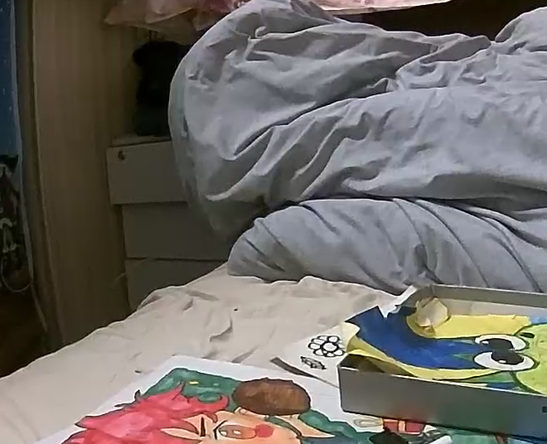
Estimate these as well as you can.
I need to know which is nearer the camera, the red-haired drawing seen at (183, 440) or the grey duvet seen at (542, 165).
The red-haired drawing, I think.
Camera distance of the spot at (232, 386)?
Roughly 49.9 cm from the viewpoint.
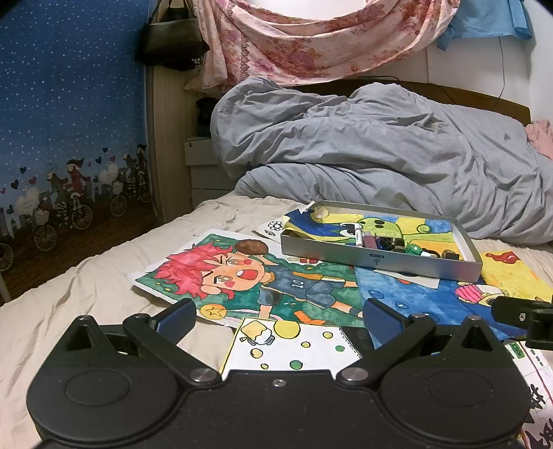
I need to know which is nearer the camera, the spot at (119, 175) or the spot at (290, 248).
The spot at (290, 248), I think.
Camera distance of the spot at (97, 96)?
Roughly 67.1 cm from the viewpoint.
